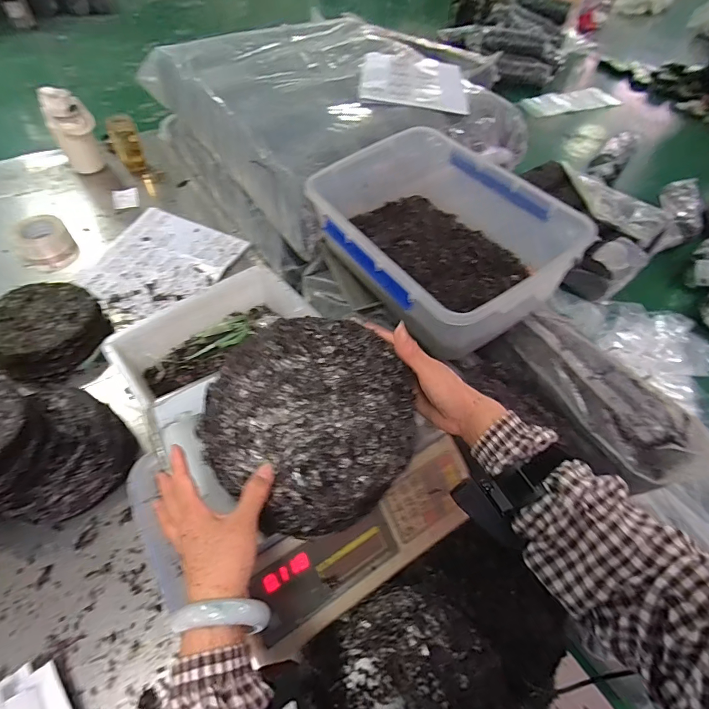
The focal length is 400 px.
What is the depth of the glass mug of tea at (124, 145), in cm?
120.4
